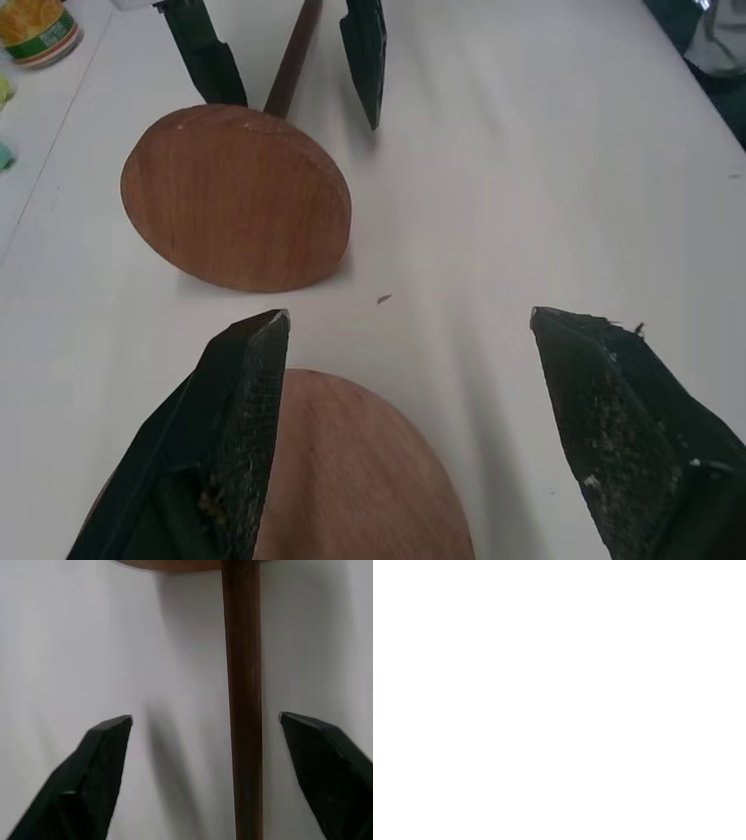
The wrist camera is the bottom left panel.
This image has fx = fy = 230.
What's the z-distance of the wooden pole at x=242, y=700 from the camera? Answer: It's about 8.8 centimetres away.
What's the z-distance of the spot at pixel x=175, y=714 from the camera? Answer: It's about 11.9 centimetres away.
What's the z-distance of the spot at pixel x=187, y=676 from the camera? Answer: It's about 11.6 centimetres away.
What's the z-distance of the spot at pixel x=92, y=768 from the camera? Answer: It's about 6.4 centimetres away.
What's the z-distance of the spot at pixel x=182, y=626 from the camera? Answer: It's about 11.4 centimetres away.
What's the z-distance of the spot at pixel x=145, y=624 from the camera? Answer: It's about 11.7 centimetres away.
